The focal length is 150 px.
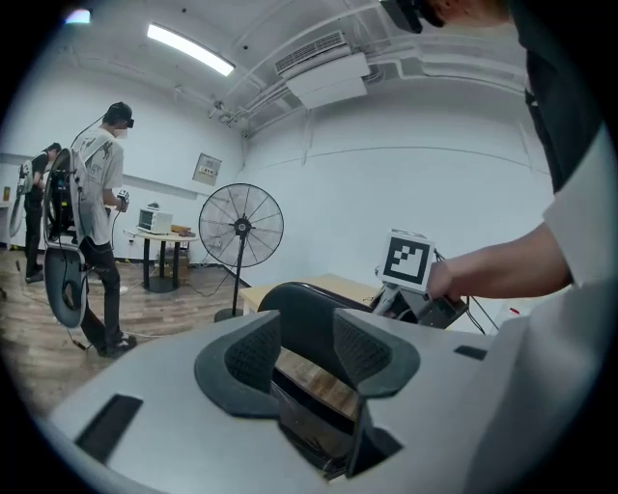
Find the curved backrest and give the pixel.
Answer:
(309, 303)

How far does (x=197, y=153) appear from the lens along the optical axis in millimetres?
2161

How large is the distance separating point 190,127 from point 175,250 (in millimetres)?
2344

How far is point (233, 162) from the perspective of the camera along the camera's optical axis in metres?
2.790

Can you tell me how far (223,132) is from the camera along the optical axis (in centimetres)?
242.2

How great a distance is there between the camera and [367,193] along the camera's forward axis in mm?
1398

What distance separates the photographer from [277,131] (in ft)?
7.689

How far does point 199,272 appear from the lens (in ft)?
7.882

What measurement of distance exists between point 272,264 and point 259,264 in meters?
0.319

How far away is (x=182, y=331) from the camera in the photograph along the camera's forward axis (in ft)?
3.247

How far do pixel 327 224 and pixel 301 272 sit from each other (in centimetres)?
66.8

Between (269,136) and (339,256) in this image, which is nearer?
(339,256)

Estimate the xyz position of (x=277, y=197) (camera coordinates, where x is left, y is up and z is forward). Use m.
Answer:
(0.451, 0.707, 2.146)

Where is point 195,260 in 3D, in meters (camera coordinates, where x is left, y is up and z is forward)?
(2.291, -0.340, 2.563)

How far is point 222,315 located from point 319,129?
9.025ft

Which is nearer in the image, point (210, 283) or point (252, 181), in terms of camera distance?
point (210, 283)

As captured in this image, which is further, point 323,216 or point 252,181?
point 252,181

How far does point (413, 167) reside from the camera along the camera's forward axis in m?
1.138

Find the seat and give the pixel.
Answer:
(315, 424)
